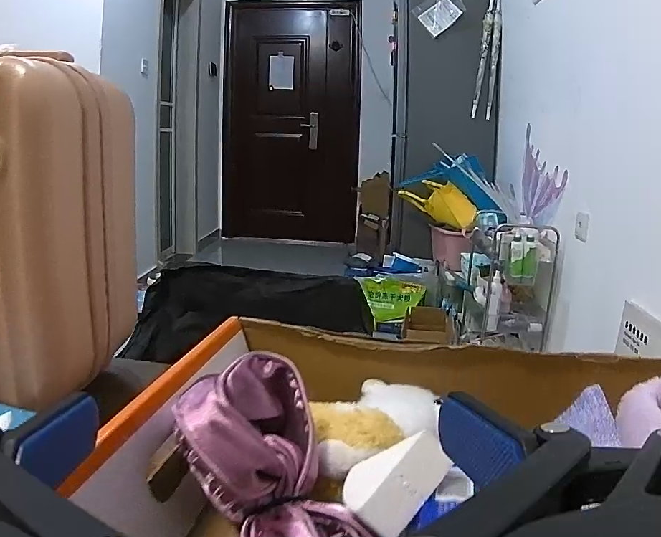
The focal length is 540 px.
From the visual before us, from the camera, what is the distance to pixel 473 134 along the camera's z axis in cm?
271.9

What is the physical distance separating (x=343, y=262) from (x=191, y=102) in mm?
1640

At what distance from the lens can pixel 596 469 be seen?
3.38 inches

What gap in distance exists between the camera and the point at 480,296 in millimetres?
1953

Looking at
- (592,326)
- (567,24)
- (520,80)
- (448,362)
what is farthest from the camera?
(520,80)

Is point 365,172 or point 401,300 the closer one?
point 401,300

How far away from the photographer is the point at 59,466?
0.104 metres

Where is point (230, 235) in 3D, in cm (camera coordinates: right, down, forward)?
(-88.0, -29.2, 468.4)

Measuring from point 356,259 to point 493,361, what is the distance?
9.846ft

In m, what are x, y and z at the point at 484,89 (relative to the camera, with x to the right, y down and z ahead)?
(0.832, -0.935, 2.649)

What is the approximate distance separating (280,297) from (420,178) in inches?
67.05

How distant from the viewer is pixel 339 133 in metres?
4.416

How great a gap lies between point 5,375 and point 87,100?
179 mm

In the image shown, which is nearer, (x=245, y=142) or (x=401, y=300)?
(x=401, y=300)

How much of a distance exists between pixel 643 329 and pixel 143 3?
287.9cm

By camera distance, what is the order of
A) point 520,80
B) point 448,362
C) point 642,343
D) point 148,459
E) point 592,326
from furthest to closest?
point 520,80 → point 592,326 → point 642,343 → point 448,362 → point 148,459

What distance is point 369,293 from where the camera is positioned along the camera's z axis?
258.4 centimetres

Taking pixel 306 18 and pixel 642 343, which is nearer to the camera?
pixel 642 343

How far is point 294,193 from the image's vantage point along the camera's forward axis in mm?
4564

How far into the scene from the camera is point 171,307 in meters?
1.119

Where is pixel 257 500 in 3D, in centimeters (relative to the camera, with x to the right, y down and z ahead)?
(-2.8, 9.3, 19.9)

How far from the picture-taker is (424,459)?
7.77 inches

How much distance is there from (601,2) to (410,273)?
162.3 cm
